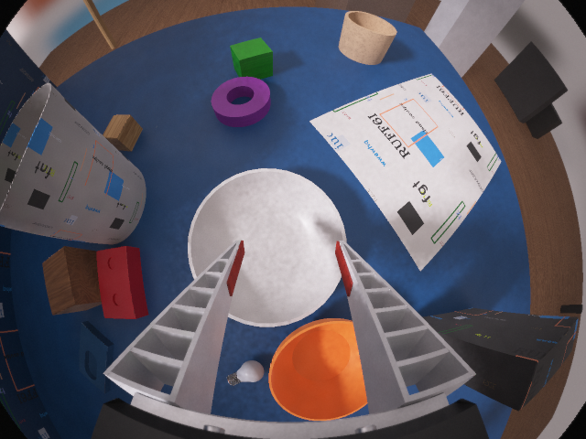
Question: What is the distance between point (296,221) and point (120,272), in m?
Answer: 0.18 m.

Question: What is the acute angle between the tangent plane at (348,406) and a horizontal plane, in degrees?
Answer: 83 deg.

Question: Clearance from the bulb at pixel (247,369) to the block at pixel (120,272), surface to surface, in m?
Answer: 0.10 m.

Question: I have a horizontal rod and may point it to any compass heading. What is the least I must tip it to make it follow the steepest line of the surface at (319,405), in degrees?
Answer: 72 deg.

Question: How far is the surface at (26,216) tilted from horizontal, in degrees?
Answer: 89 deg.

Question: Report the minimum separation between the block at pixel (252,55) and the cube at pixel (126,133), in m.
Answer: 0.15 m.

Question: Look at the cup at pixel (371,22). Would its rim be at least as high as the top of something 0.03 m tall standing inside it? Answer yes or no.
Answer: Yes.

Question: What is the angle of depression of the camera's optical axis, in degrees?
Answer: 78 deg.

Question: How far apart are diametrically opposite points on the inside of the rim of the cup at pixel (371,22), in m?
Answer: 0.07 m.

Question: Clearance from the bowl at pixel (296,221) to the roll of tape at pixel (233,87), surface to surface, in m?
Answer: 0.07 m.

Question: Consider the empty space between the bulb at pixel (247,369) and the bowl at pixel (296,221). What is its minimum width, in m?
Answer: 0.05 m.

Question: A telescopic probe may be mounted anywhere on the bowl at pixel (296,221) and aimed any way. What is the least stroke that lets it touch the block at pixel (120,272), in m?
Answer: 0.08 m.

